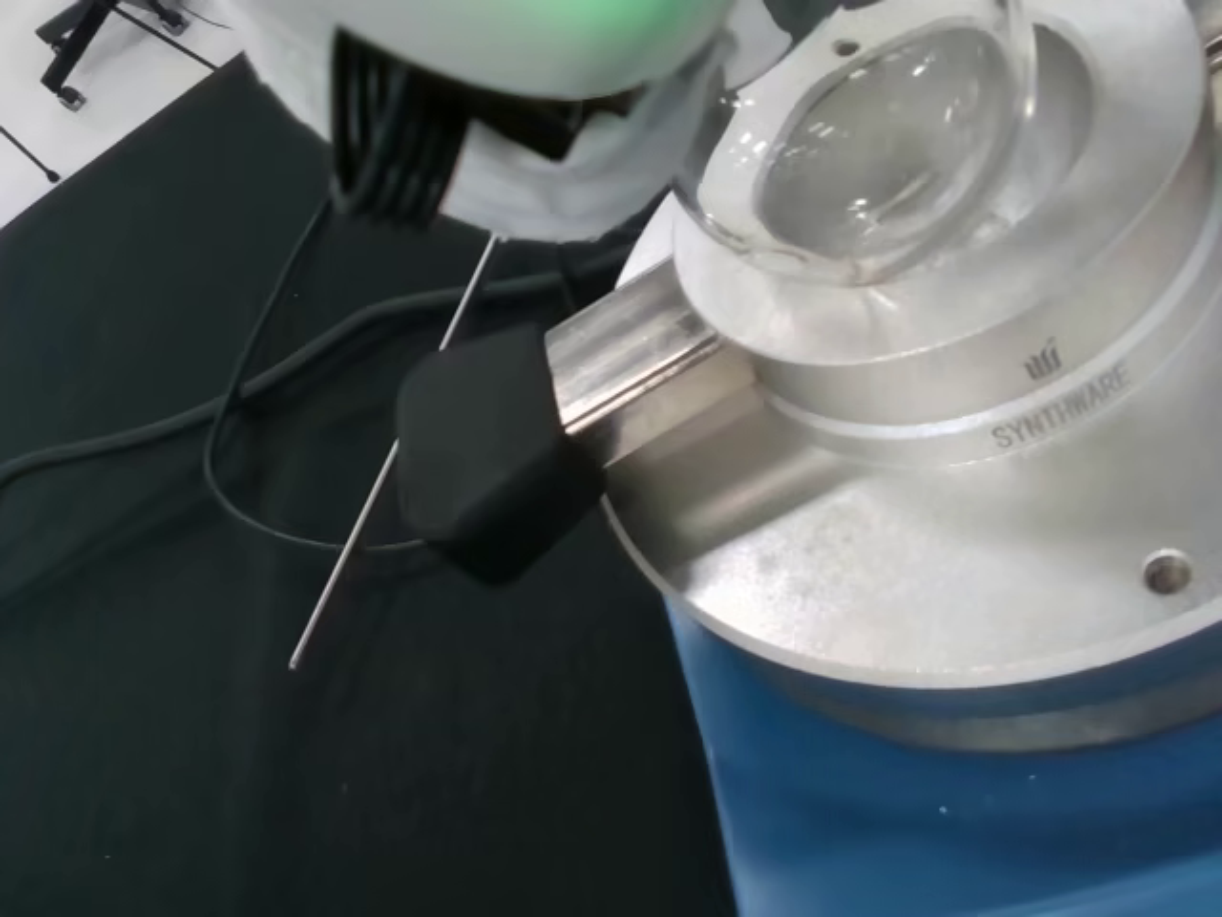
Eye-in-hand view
Prompt: How wide do my fingers need to spread to hold the black knob at x=491, y=467? (Unit: centimetres)
Response: About 3.1 cm.

Prompt: How much distance separates the camera from the black knob at x=491, y=467? (Unit: centimetres)
Response: About 18.8 cm.

